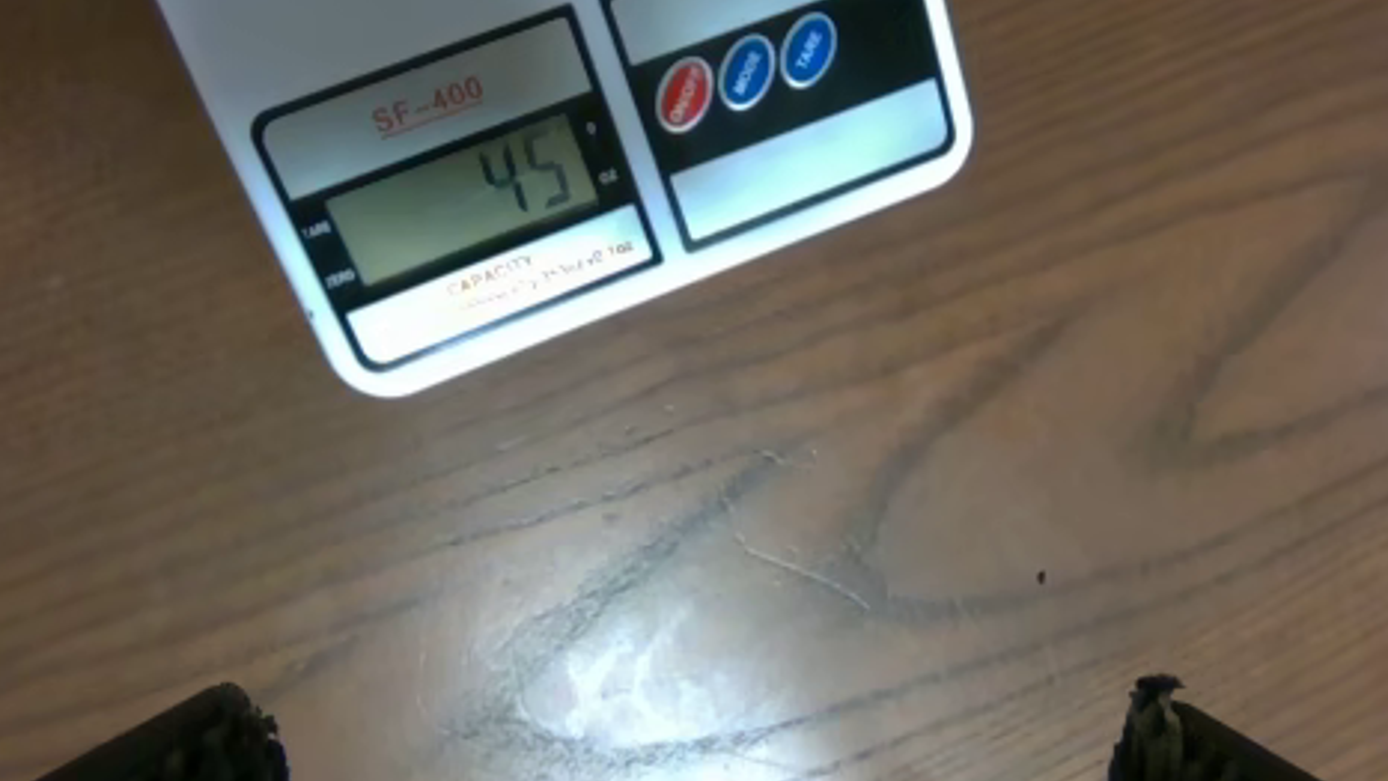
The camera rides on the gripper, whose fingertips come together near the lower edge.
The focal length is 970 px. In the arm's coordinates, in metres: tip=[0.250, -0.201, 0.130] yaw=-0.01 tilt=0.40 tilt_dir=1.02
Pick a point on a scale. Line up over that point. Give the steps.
Scale: pixel (567, 96)
Going straight down, the gripper lands at: (575, 492)
Gap right in the picture ≈ -0.003 m
Gap up in the picture ≈ 0.086 m
Picture right, in the arm's axes = (cos(yaw), sin(yaw)) = (cos(-0.01), sin(-0.01)) = (1.000, -0.010)
Picture up, in the arm's axes = (-sin(yaw), cos(yaw)) = (0.010, 1.000)
Move = gap right × picture right + gap up × picture up = -0.003 × (1.000, -0.010) + 0.086 × (0.010, 1.000) = (-0.002, 0.086) m
Target = tip + move = (0.250, -0.201) + (-0.002, 0.086) = (0.248, -0.115) m
Distance to move = √((-0.002)² + 0.086²) = 0.086 m
Lined up before the move (within 0.02 m)? 0.086 ≥ 0.02, so no
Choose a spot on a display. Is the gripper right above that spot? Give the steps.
Display: pixel (507, 186)
Going straight down, the gripper lands at: (575, 492)
Gap right in the picture ≈ -0.015 m
Gap up in the picture ≈ 0.068 m
Picture right, in the arm's axes = (cos(yaw), sin(yaw)) = (cos(-0.01), sin(-0.01)) = (1.000, -0.010)
Picture up, in the arm's axes = (-sin(yaw), cos(yaw)) = (0.010, 1.000)
Move = gap right × picture right + gap up × picture up = -0.015 × (1.000, -0.010) + 0.068 × (0.010, 1.000) = (-0.014, 0.068) m
Target = tip + move = (0.250, -0.201) + (-0.014, 0.068) = (0.236, -0.133) m
Distance to move = √((-0.014)² + 0.068²) = 0.069 m
Lined up (within 0.02 m)? 0.069 ≥ 0.02, so no
